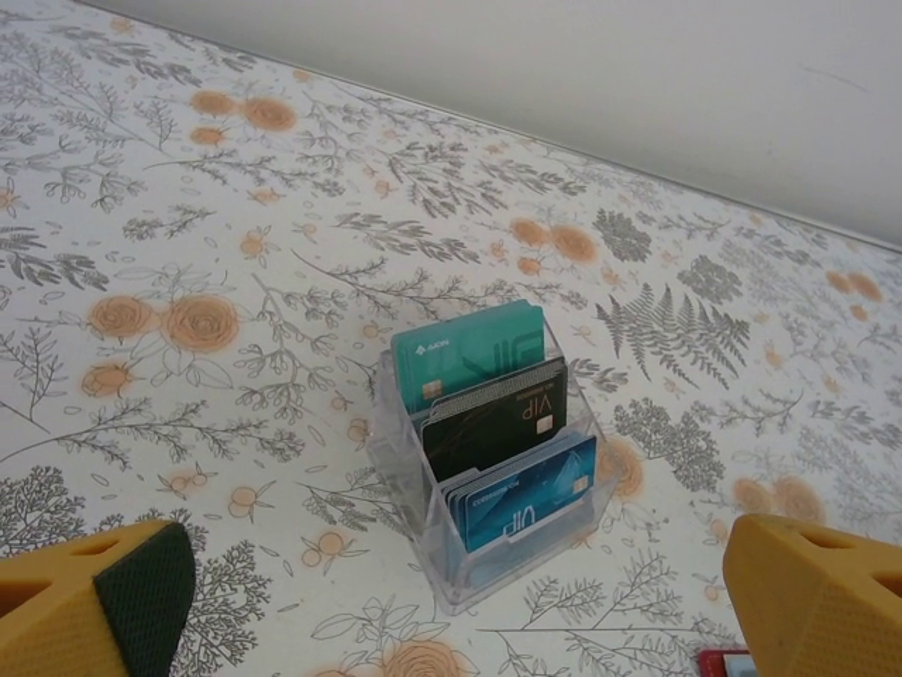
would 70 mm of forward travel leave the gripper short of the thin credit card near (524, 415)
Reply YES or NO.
YES.
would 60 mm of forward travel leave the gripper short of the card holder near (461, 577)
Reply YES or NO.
YES.
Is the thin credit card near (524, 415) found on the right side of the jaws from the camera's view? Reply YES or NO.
YES.
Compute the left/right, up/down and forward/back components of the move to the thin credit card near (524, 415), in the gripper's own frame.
Right 37 mm / down 87 mm / forward 173 mm.
